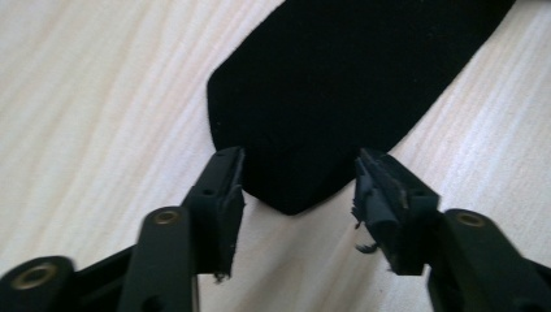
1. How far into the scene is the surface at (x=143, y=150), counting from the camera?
About 13.5 centimeters from the camera.
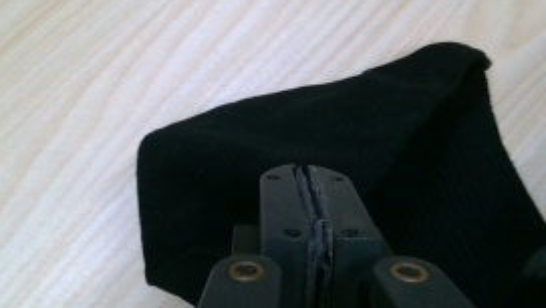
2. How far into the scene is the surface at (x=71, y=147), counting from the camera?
About 19.5 centimeters from the camera.
